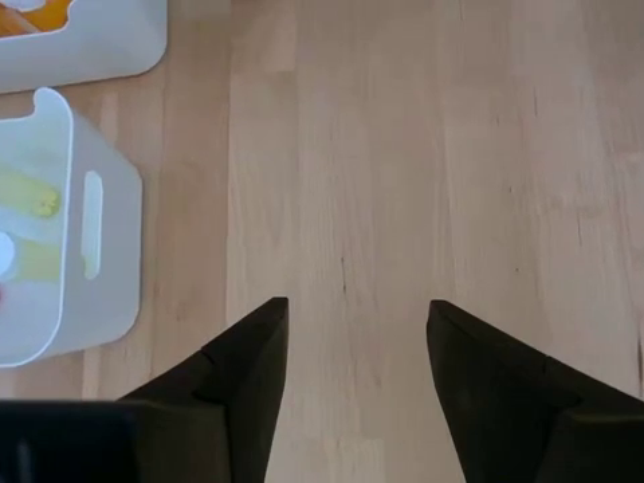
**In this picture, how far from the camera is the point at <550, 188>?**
264 mm

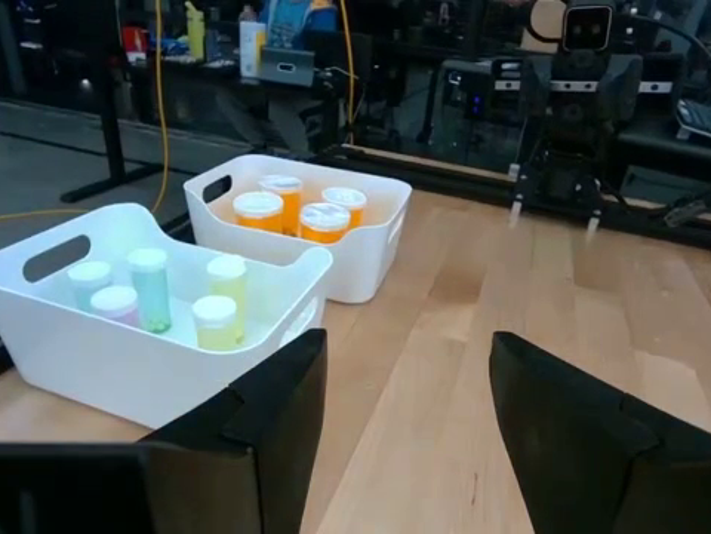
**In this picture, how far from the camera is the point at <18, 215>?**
2491 mm

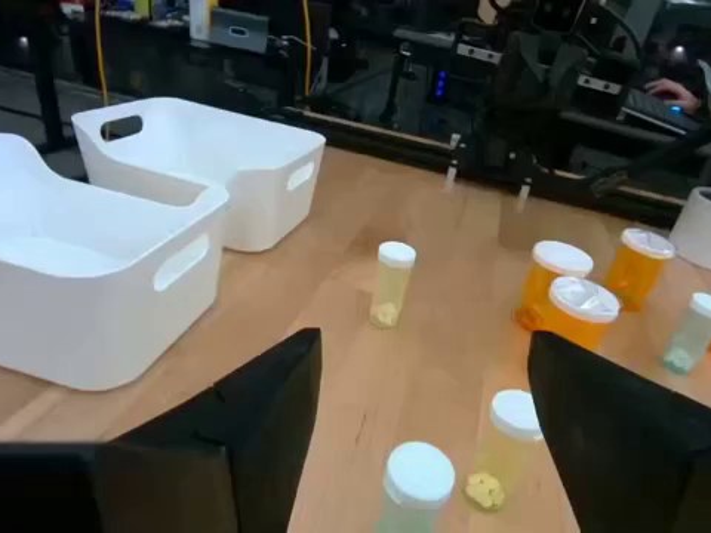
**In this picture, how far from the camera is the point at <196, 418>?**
67 mm

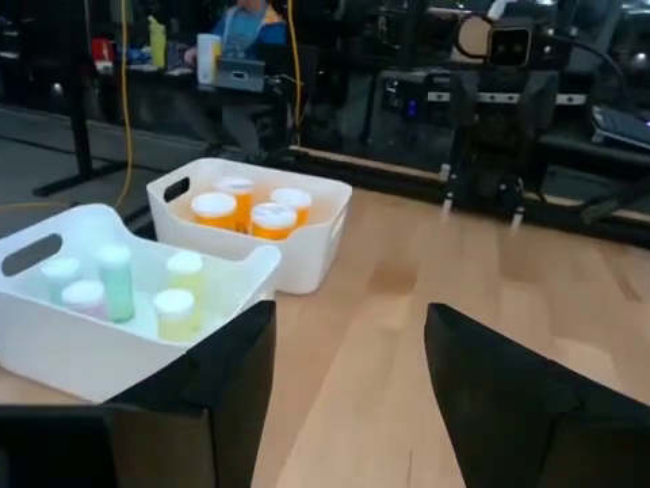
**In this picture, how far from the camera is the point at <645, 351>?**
426 mm

